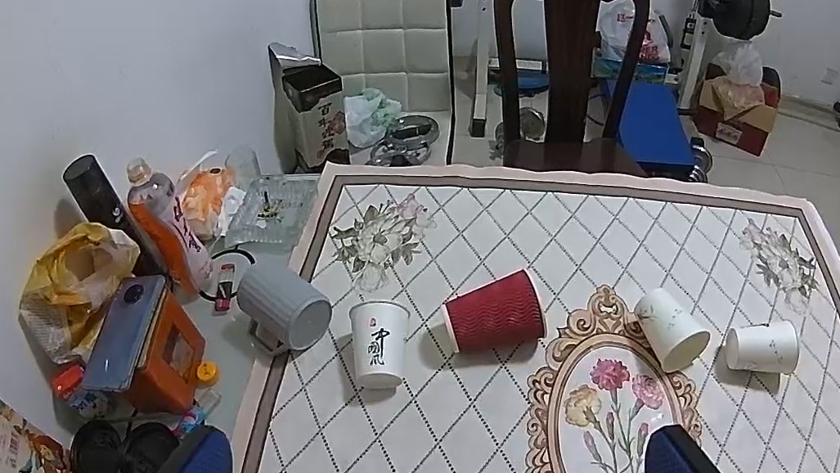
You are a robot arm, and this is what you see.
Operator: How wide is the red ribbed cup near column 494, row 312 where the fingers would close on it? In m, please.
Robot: It measures about 0.111 m.
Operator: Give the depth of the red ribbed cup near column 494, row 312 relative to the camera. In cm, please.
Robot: Estimated at 56.3 cm.
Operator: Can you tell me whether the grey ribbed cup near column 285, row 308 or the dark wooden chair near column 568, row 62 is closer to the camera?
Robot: Going with the grey ribbed cup.
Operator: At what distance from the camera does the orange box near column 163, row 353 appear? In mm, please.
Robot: Maybe 521 mm.
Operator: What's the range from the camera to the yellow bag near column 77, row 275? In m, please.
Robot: I'd say 0.507 m.
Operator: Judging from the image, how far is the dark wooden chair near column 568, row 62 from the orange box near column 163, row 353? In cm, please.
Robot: Best guess: 119.5 cm.
